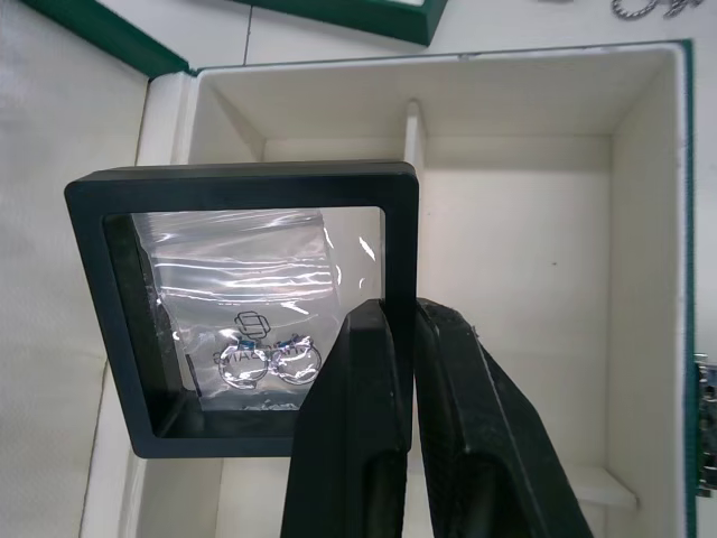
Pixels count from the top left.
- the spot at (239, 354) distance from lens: 11 centimeters
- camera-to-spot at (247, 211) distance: 10 centimeters
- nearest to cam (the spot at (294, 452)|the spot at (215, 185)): the spot at (294, 452)
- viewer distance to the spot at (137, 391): 10 centimeters
